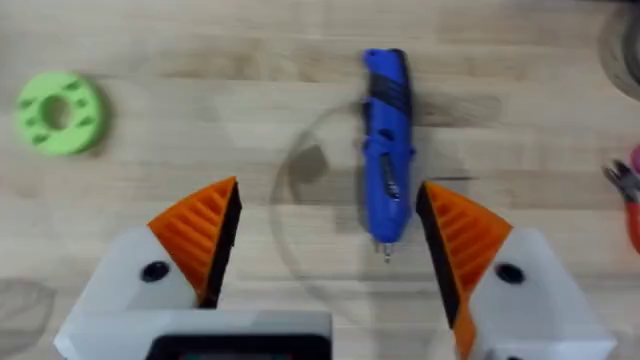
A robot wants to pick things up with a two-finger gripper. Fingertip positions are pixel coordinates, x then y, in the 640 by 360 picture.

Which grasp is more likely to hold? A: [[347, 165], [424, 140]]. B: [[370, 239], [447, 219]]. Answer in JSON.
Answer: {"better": "A", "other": "slips"}

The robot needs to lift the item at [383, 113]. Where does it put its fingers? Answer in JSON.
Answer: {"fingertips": [[352, 148], [421, 145]]}

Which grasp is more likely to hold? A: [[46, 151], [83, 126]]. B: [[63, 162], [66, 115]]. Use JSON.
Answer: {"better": "B", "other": "finger_hits_object"}

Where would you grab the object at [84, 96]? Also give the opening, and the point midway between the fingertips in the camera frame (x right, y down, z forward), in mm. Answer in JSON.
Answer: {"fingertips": [[64, 105], [76, 170]], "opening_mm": 72, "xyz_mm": [-283, -40, 407]}

